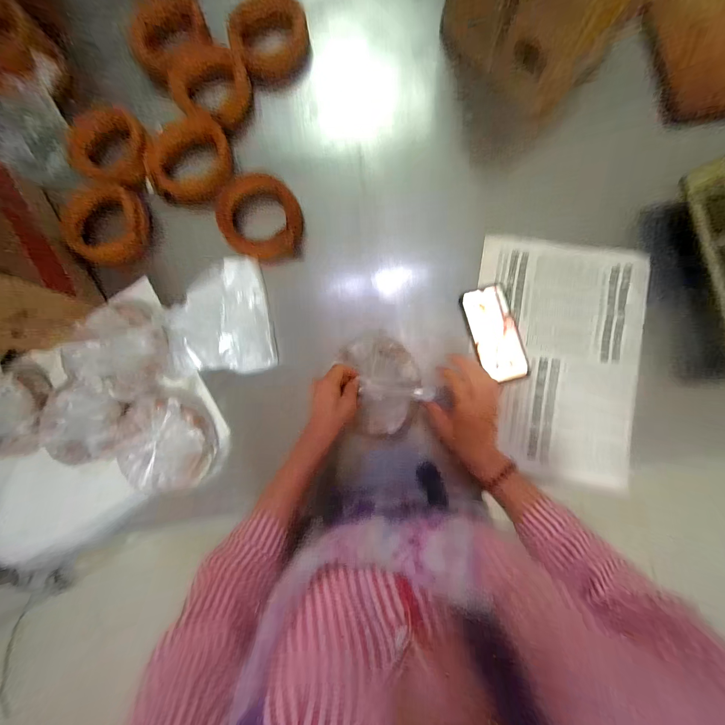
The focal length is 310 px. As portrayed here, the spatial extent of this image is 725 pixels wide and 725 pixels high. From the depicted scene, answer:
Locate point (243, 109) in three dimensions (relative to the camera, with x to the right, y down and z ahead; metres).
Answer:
(-0.239, -0.507, 0.613)

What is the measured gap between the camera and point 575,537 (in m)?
0.348

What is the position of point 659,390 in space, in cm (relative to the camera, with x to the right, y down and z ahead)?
(59.7, 5.7, 61.5)

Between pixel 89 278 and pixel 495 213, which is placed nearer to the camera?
pixel 89 278

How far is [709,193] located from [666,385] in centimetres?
34.0

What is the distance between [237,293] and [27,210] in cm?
43.9

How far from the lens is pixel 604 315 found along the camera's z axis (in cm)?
52.2

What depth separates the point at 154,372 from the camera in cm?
53.3

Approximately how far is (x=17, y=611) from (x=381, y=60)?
7.559 ft

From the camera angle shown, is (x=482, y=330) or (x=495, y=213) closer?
(x=482, y=330)

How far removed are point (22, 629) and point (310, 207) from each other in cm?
212.5

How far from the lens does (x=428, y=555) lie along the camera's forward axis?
0.249 meters

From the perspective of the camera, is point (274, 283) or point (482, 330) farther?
point (274, 283)

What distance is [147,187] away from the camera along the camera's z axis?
0.597 m

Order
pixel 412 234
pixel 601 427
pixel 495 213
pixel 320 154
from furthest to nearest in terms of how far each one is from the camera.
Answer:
1. pixel 495 213
2. pixel 412 234
3. pixel 320 154
4. pixel 601 427

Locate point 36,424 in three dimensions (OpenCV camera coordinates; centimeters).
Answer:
(-59.4, 11.3, 55.8)

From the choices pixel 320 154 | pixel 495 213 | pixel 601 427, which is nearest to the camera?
pixel 601 427

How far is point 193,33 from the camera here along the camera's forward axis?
2.064 feet

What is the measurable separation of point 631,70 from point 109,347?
1.074 m

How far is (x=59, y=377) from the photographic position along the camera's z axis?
60.4 cm

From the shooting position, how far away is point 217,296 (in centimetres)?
57.2

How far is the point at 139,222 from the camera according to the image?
1.993ft

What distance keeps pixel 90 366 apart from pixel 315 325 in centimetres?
38.7
